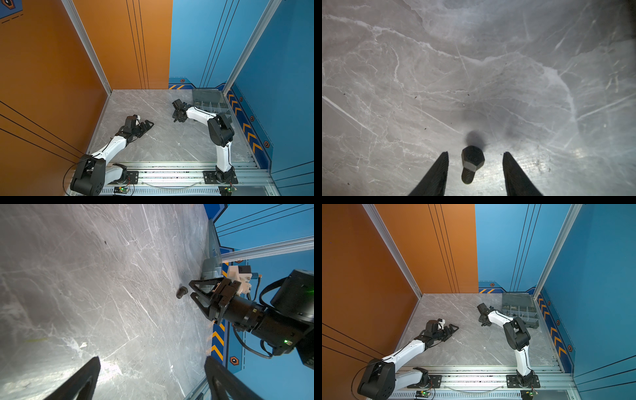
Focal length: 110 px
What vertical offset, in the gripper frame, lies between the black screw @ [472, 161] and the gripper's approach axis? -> It's 0.4 in down.
